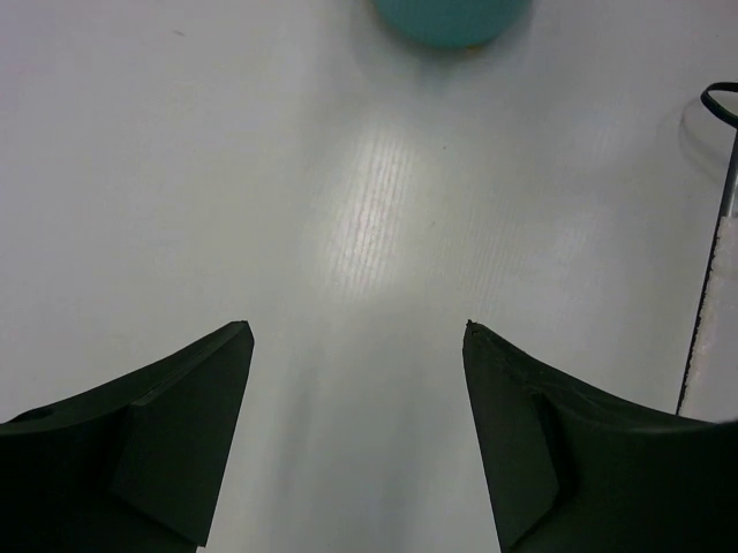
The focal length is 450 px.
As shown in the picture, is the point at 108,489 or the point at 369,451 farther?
the point at 369,451

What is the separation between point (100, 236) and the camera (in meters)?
0.373

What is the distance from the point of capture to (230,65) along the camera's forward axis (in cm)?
38.1

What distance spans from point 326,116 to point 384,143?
5.3 centimetres

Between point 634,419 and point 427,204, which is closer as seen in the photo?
point 634,419

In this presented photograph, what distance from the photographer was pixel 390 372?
36.8 centimetres

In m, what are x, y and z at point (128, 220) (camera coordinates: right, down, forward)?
(-0.204, -0.047, 0.374)

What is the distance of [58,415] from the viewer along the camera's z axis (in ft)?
0.245

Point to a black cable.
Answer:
[717, 104]

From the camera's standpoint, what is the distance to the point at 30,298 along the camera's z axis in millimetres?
370

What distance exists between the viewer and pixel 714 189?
1.235 feet

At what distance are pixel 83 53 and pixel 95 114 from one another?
0.054 meters

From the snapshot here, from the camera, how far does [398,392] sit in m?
0.368

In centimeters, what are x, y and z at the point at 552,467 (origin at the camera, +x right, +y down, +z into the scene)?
(3.1, 3.2, 7.6)

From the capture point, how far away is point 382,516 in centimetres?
36.2

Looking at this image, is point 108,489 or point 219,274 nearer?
point 108,489

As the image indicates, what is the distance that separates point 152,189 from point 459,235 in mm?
258

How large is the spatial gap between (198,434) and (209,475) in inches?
0.60
